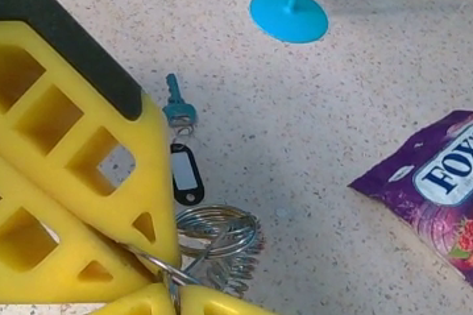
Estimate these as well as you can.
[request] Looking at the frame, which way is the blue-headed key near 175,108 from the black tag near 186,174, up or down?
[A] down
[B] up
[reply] B
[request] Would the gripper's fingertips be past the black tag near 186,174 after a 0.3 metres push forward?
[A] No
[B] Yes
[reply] B
